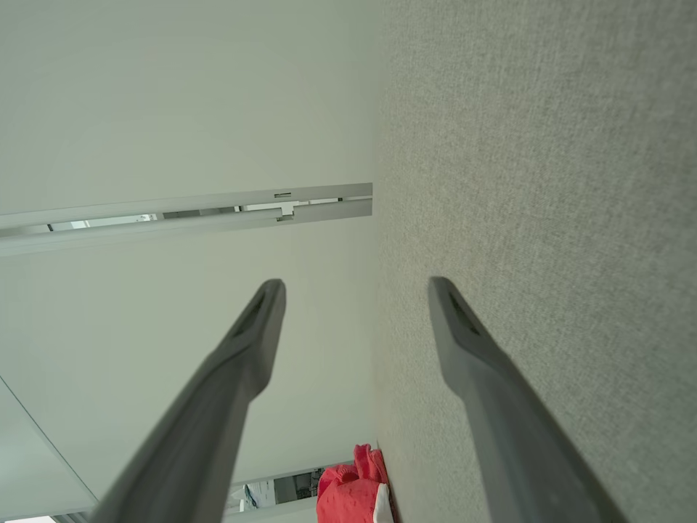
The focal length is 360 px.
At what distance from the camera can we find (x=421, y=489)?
36.5 cm

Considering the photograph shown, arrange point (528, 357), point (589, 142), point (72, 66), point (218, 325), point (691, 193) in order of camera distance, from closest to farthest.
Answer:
point (691, 193), point (589, 142), point (528, 357), point (72, 66), point (218, 325)

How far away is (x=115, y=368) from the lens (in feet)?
2.98

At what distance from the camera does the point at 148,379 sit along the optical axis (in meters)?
0.94

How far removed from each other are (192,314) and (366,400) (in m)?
0.59

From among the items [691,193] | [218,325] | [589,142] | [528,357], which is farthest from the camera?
[218,325]

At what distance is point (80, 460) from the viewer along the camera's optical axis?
1.05m

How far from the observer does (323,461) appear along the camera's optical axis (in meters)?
1.25

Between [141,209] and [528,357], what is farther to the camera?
[141,209]

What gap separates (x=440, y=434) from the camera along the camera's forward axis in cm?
29.2

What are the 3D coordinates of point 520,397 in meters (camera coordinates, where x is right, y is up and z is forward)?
(0.033, -0.026, 0.069)

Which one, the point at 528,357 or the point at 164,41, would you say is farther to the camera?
the point at 164,41

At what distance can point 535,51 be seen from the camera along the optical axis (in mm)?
142

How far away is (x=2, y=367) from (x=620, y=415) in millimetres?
1217

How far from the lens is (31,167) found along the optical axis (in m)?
0.65

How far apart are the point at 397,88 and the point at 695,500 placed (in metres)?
0.30

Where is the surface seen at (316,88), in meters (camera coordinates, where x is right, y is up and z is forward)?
(-0.059, 0.323, 0.667)

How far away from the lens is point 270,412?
3.567 feet

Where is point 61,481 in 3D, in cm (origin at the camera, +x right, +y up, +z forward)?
(-89.2, -68.6, 106.8)

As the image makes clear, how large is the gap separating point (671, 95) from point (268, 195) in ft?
2.35

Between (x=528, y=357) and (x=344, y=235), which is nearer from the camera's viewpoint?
(x=528, y=357)

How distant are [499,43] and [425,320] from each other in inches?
7.63

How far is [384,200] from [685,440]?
29.2cm
